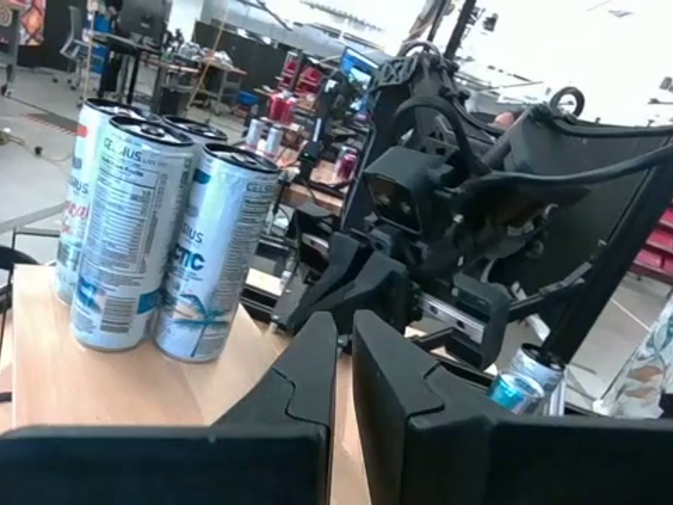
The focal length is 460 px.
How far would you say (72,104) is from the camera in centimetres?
513.4

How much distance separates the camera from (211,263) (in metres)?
0.309

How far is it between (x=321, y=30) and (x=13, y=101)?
3.485 m

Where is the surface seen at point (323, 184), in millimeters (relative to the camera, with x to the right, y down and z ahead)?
(-59, -276, 1852)

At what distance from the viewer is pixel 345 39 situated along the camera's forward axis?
16.457 feet

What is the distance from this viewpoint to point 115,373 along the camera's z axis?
0.960 feet

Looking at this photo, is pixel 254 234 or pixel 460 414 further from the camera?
pixel 254 234

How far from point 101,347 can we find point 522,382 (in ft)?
1.504

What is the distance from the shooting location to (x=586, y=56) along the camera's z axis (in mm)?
4853

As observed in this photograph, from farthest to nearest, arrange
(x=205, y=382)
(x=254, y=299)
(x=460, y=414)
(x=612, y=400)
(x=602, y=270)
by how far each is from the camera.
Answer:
1. (x=612, y=400)
2. (x=254, y=299)
3. (x=602, y=270)
4. (x=205, y=382)
5. (x=460, y=414)

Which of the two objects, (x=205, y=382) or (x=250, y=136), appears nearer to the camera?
(x=205, y=382)

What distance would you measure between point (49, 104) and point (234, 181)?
580.2 cm

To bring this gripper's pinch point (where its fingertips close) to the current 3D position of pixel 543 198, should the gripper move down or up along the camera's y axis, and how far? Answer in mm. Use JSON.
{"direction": "up", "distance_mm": 56}

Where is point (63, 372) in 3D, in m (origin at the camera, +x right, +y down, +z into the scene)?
(-0.176, 0.077, 0.276)

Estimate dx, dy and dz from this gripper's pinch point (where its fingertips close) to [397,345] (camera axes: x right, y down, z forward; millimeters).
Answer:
(11, -3, -25)

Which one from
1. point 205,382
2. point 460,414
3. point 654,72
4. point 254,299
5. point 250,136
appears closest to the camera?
point 460,414

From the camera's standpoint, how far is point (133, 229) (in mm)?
272

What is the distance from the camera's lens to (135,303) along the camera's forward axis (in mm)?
297

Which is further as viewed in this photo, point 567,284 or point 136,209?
point 567,284

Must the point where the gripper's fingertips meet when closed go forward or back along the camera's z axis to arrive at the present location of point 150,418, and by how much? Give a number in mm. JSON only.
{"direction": "forward", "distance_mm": 160}

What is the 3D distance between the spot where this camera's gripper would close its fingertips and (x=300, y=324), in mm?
184

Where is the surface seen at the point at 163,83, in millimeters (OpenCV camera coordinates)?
(-1934, -1885, 4910)

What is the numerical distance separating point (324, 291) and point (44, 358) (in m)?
0.190

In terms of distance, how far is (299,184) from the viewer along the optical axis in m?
1.835

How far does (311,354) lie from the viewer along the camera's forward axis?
0.079 meters

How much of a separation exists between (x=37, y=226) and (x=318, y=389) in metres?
3.050

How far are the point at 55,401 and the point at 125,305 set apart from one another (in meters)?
0.071
